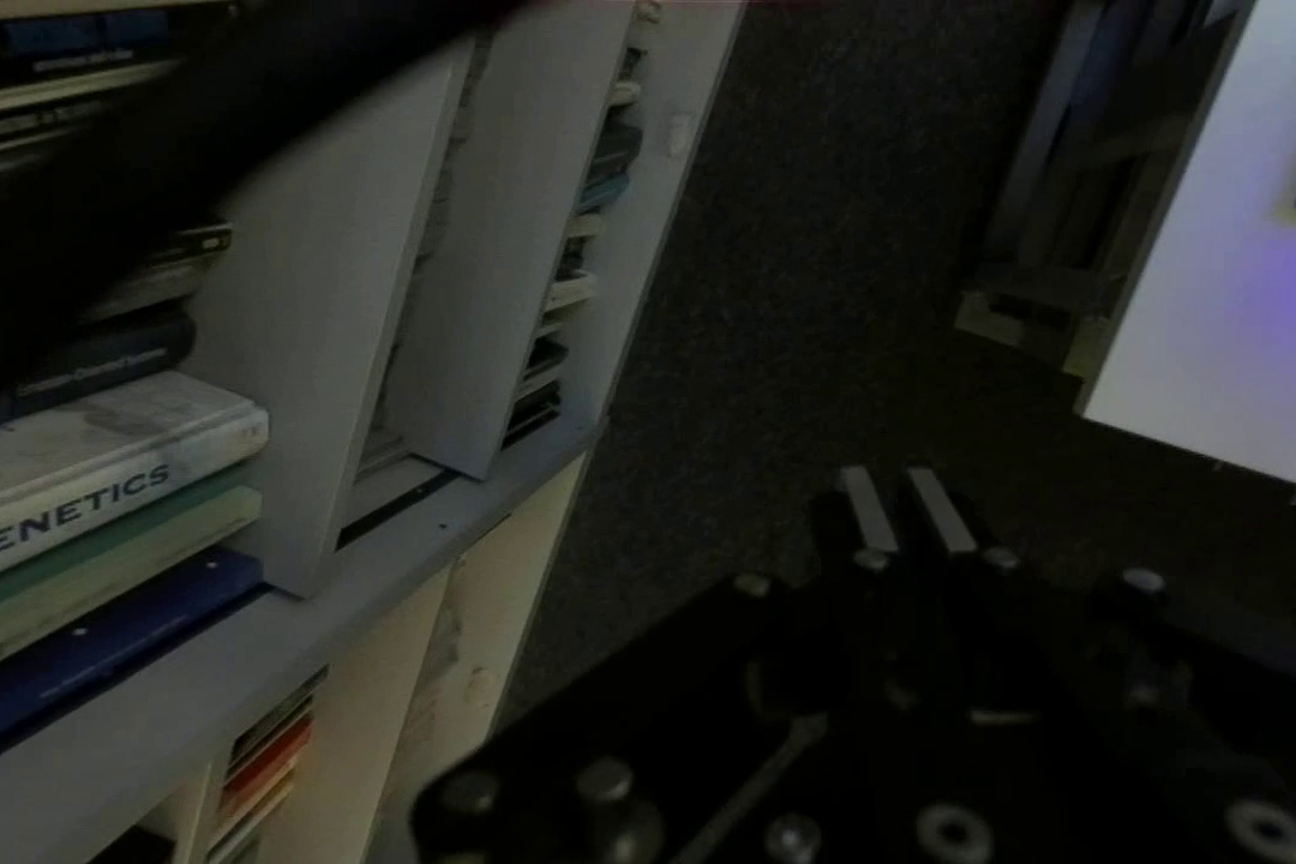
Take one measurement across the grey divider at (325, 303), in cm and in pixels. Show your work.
Real size ≈ 13.5 cm
Endpoints: (212, 272), (395, 322)
Size in pixels = √((395 - 212)² + (322 - 272)²) = 190 px
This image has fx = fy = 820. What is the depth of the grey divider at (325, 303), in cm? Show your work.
Depth = focal length · real size / size in pixels = 820 · 13.5 / 190 = 58.3 cm
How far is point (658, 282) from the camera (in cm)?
137.2
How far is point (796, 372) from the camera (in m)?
1.380
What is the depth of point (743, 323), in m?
1.372
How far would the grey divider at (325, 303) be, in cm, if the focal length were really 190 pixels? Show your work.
Depth = focal length · real size / size in pixels = 190 · 13.5 / 190 = 13.5 cm
